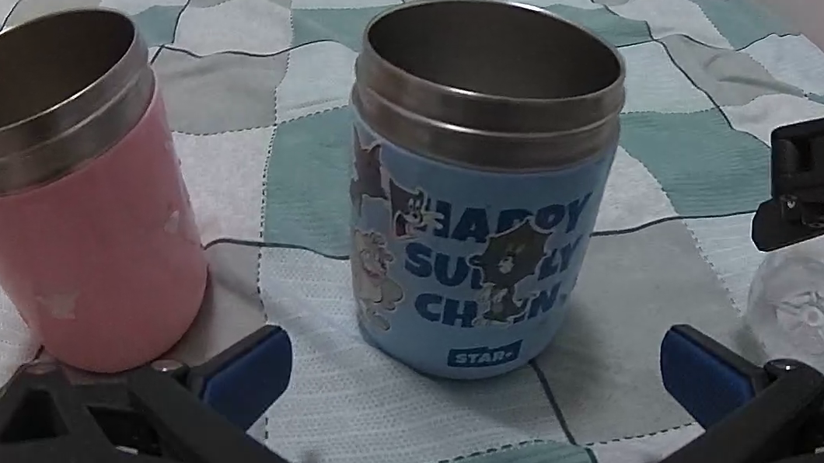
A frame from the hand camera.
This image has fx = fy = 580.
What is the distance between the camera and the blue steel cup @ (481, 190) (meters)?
0.142 m
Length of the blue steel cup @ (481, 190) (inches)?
5.0 in
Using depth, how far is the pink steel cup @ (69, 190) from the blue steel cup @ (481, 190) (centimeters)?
11.0 cm
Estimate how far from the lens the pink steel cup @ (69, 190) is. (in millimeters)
126 mm
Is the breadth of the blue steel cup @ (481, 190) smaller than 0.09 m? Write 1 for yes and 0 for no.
1
